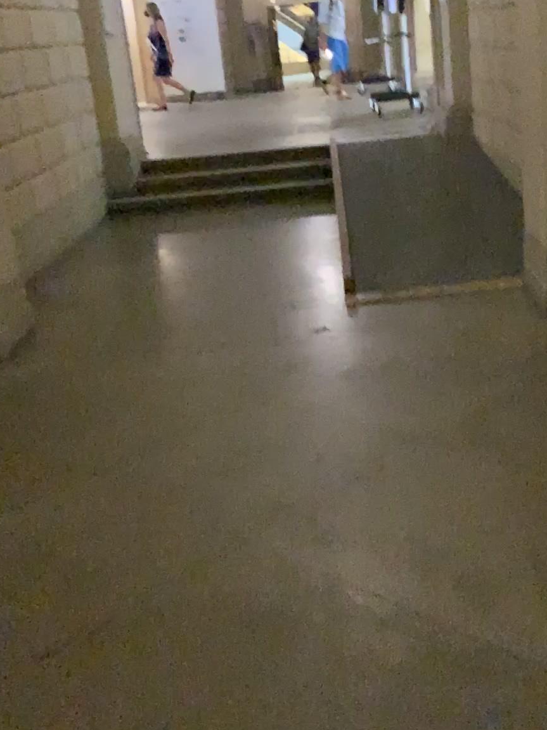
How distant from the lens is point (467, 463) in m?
3.30

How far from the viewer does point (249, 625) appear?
2.57 meters

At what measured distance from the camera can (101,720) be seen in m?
2.29

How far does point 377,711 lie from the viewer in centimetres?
219

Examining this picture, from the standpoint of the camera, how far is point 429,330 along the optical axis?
15.3 feet

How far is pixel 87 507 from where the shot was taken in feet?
10.9

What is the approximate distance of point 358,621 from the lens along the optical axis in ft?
8.29

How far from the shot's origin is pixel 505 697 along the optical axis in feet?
7.15

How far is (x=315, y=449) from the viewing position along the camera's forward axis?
3547 mm

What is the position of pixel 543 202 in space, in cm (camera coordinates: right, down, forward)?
(129, -77, 471)

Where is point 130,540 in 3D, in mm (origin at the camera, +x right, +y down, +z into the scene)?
(-426, 522, 3081)
